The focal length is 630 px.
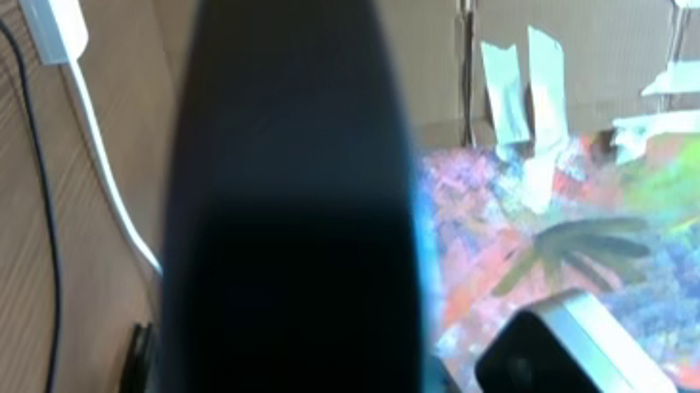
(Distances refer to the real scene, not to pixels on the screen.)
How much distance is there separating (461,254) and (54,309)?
2.710ft

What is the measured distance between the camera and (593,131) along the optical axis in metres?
1.051

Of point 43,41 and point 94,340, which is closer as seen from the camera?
point 43,41

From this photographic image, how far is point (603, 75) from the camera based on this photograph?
1.000 meters

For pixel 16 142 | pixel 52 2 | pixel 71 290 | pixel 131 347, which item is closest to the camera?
pixel 16 142

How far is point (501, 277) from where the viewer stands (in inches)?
47.40

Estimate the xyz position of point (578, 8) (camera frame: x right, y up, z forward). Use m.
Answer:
(0.331, 0.275, 0.939)

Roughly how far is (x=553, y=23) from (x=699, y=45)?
23.2 cm

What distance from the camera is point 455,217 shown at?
3.652 ft

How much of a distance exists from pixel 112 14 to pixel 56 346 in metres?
0.377

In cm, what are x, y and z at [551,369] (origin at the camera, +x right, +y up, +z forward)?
(5.6, -4.9, 18.3)

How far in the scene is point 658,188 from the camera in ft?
3.691

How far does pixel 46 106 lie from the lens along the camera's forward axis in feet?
1.539

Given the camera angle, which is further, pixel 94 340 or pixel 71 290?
pixel 94 340

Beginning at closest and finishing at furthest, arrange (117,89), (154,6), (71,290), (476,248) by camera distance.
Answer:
(71,290)
(117,89)
(154,6)
(476,248)

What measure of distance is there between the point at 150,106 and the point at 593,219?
796 mm

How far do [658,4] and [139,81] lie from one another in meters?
0.752

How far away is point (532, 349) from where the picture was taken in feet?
0.610

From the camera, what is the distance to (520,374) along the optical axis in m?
0.189

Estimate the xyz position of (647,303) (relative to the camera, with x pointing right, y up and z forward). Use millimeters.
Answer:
(572, -208, 1270)

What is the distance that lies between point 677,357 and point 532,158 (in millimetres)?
602

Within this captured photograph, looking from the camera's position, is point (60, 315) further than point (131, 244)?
No

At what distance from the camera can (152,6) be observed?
823mm
